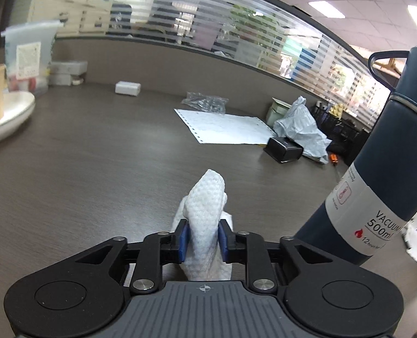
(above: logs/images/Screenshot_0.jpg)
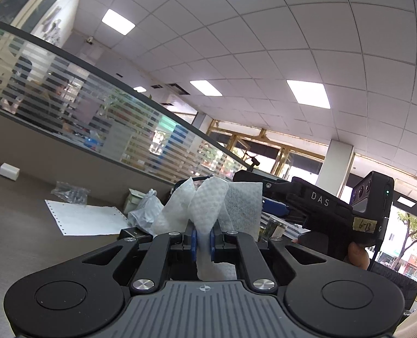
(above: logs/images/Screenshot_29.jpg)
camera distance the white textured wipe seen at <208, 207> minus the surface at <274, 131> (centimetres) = -450
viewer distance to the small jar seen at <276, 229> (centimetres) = 74
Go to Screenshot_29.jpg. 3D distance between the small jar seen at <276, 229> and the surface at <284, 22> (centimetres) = 190
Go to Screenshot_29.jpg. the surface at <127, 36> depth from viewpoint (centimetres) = 299
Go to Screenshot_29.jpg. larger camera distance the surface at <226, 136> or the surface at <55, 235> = surface at <226, 136>
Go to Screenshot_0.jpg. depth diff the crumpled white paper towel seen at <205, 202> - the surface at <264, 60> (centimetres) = -34
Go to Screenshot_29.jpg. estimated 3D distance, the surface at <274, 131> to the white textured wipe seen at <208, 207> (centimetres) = 486
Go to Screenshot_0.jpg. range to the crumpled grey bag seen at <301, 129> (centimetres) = 41
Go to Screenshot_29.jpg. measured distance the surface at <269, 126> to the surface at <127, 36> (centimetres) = 354
